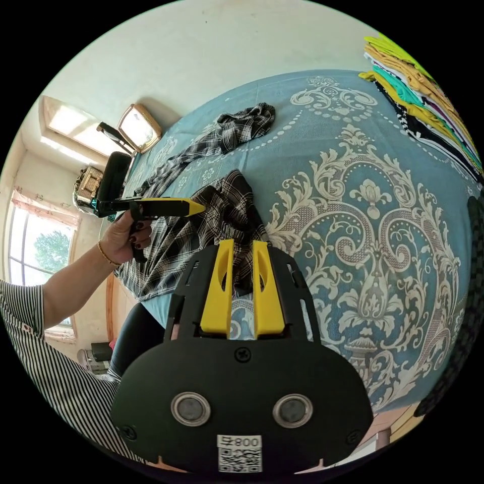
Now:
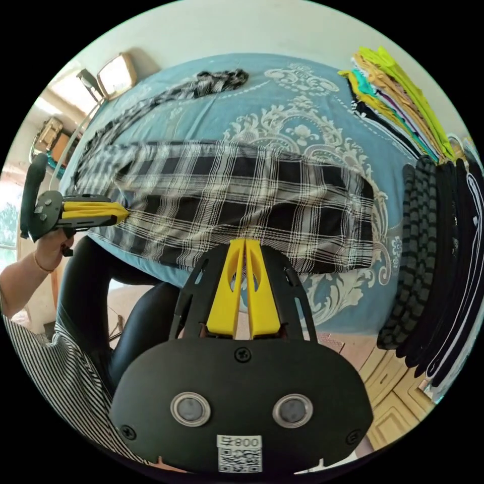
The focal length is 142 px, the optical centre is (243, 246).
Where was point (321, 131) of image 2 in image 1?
[392, 185]
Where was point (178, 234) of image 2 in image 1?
hidden
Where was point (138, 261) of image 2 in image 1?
hidden
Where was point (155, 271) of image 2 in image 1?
hidden
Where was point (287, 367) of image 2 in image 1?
on the gripper
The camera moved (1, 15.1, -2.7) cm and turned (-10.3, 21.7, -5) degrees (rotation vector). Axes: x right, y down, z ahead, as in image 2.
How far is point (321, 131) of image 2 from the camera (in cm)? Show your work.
Match in image 1: (392, 185)
Lens distortion: too large to triangulate
Depth by eye ≈ 23.6 cm
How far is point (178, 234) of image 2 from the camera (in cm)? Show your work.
Match in image 1: hidden, so can't triangulate
Depth by eye ≈ 24.7 cm
